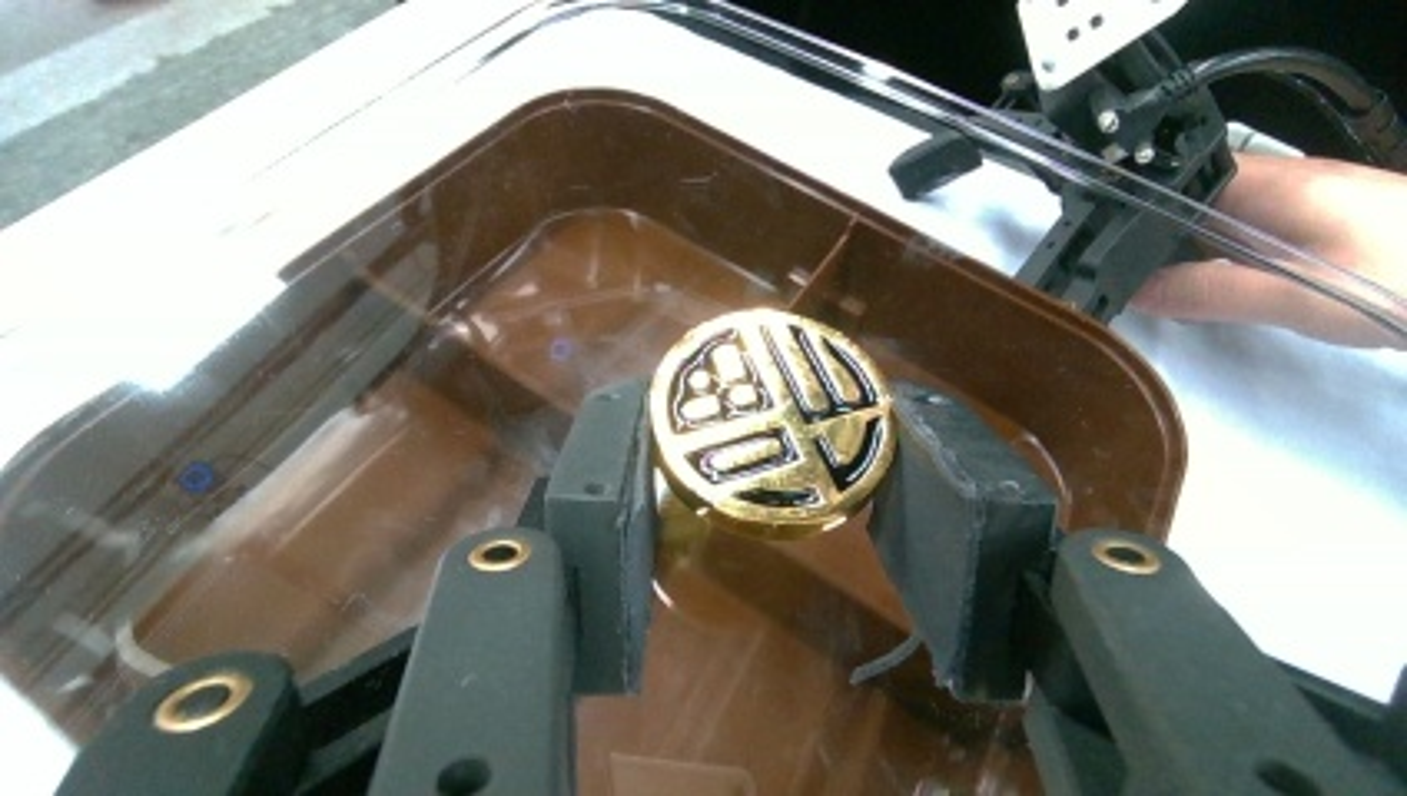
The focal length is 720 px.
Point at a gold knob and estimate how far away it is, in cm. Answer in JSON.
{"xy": [771, 416], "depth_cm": 9.6}
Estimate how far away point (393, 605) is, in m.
0.223
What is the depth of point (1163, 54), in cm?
24.5
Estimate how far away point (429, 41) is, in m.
0.388
